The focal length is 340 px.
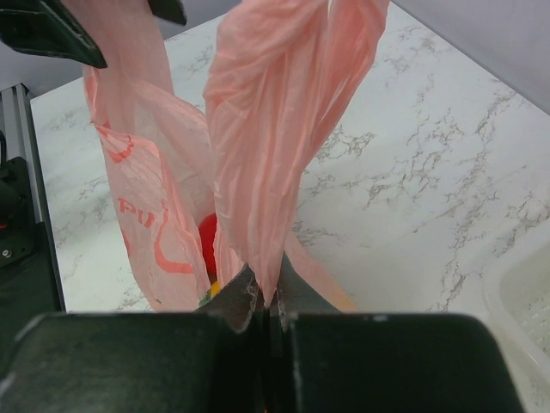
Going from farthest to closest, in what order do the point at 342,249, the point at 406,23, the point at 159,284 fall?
1. the point at 406,23
2. the point at 342,249
3. the point at 159,284

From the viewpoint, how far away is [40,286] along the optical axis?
1.454 feet

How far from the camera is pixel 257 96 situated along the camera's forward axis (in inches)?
3.31

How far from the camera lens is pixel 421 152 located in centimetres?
46.7

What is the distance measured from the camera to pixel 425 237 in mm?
408

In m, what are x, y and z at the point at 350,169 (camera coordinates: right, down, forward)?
(0.107, -0.052, 0.470)

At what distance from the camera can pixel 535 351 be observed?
250 millimetres

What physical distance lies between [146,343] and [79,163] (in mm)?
604

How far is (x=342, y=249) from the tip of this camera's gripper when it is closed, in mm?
282

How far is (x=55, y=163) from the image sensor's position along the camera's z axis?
554 mm

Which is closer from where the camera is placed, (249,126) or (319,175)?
(249,126)

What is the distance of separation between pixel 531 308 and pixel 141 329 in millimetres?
441

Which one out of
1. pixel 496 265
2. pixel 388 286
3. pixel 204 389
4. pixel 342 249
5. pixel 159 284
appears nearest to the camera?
pixel 204 389

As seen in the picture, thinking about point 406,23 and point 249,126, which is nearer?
point 249,126

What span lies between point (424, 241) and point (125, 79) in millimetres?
360

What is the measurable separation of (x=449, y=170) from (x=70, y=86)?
68.8cm

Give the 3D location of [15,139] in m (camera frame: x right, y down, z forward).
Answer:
(-0.459, -0.119, 0.590)

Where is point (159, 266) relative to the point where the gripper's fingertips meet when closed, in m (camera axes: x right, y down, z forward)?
(-0.069, 0.016, 0.060)

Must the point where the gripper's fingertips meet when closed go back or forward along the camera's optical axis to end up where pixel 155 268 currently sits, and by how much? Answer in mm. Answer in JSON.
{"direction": "forward", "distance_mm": 64}

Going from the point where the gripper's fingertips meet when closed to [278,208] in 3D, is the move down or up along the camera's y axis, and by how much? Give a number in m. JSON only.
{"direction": "up", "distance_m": 0.020}

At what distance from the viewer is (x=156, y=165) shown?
20.7cm

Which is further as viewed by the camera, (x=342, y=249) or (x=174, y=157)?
(x=342, y=249)

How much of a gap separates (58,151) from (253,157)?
606 millimetres

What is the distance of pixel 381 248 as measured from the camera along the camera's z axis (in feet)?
1.343

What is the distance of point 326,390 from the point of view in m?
0.030

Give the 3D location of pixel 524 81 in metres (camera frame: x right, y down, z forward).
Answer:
(0.375, -0.188, 0.496)

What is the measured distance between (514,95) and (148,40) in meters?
0.518
